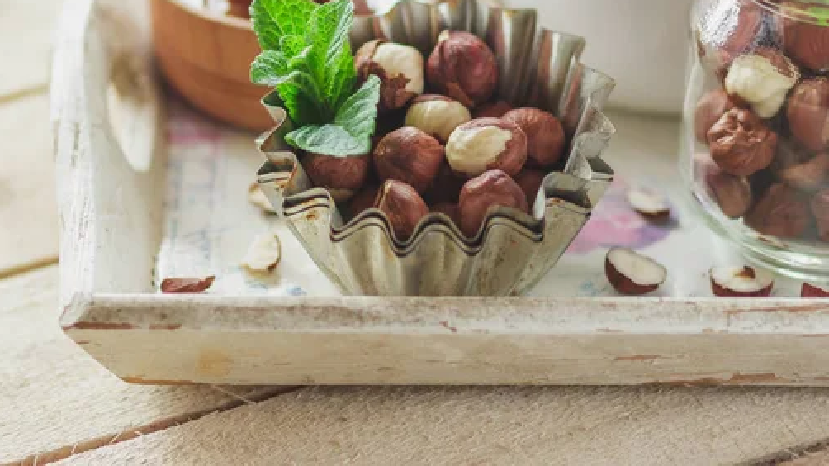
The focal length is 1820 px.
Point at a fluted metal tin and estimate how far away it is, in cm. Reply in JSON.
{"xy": [436, 235], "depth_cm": 40.1}
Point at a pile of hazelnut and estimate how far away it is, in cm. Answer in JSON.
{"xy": [441, 139], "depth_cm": 43.0}
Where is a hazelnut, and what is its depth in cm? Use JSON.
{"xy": [487, 147], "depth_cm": 41.7}
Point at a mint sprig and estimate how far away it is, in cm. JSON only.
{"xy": [314, 71], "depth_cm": 42.3}
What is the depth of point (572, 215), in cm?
40.7
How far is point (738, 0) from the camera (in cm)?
43.3
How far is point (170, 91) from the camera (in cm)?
52.4
